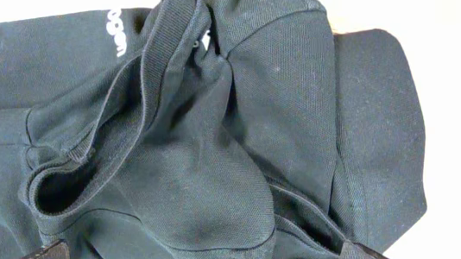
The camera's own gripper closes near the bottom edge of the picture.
Prompt: In 3D, how far are the fingertips from the tiny white logo at (115, 24) in mm?
Response: 159 mm.

